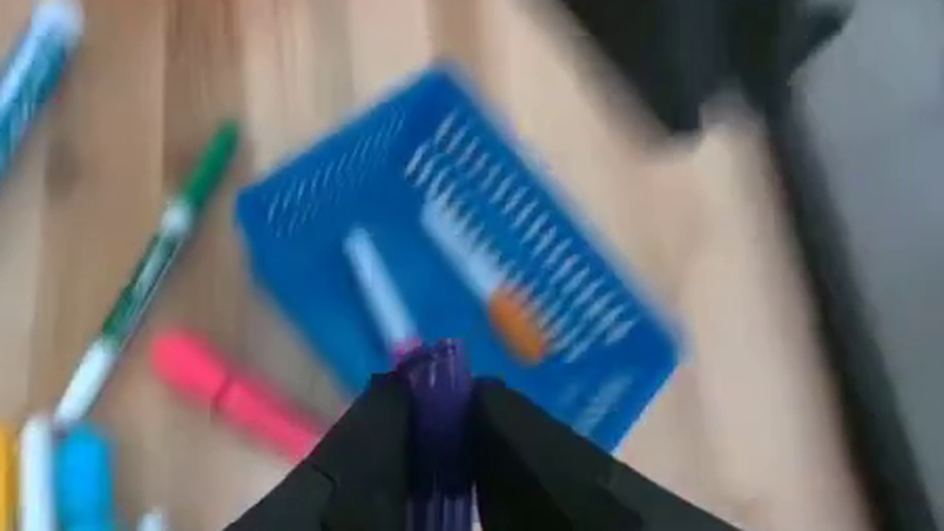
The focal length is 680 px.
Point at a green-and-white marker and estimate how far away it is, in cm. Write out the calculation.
Pixel: (183, 213)
Opposite edges: (65, 422), (233, 122)
Size in pixels = sqrt((233 - 65)**2 + (422 - 122)**2) = 344 px
True size ~ 13.4 cm
Depth = focal length * true size / size in pixels = 680 * 13.4 / 344 = 26.5 cm
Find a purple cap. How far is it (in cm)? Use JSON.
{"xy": [435, 366], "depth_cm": 10.0}
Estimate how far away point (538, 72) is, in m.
0.371
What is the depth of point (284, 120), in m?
0.303
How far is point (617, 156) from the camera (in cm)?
37.2
